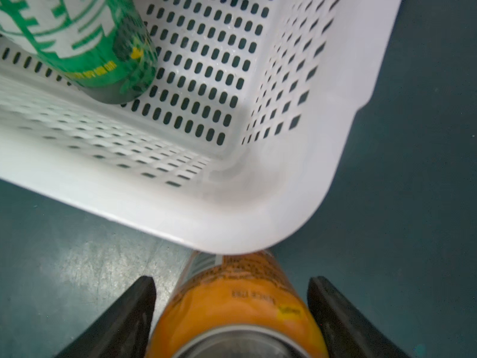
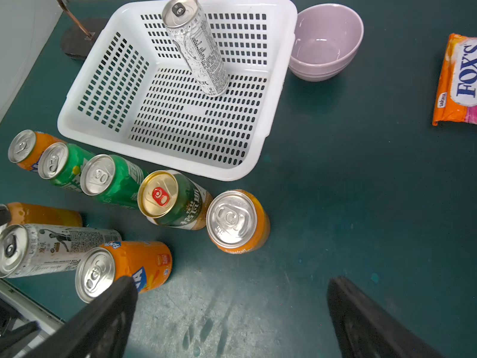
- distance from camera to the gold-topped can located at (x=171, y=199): 232 millimeters.
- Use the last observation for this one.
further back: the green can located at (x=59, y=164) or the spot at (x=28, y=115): The spot at (x=28, y=115).
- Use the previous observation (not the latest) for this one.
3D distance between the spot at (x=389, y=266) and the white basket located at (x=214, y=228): 190 millimeters.
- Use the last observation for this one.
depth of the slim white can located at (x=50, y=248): 237 millimeters.
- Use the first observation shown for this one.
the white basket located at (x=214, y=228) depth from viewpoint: 65 millimeters.
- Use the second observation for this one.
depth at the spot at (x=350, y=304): 82 millimeters.
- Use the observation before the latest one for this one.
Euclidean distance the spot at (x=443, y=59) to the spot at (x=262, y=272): 255 millimeters.
